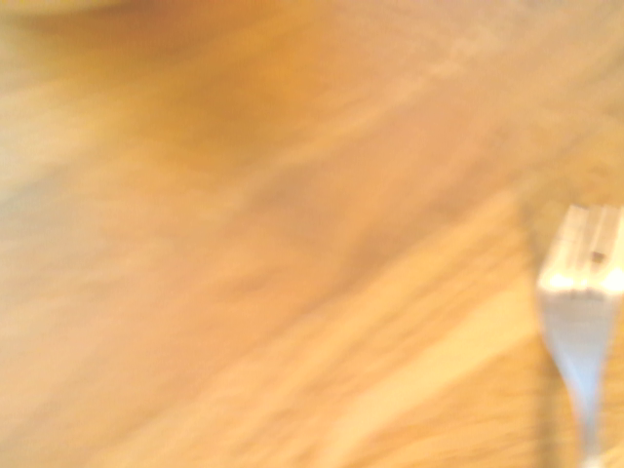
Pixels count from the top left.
What is the depth value of pixel x=97, y=377? Say it as you would aloud.
Answer: twenty-two centimetres
how far is pixel x=97, y=377 from pixel x=409, y=169 in real life
Say it as you would aloud.
Answer: fourteen centimetres
distance camera pixel x=460, y=59
Say it as you would aloud.
Answer: twenty-four centimetres
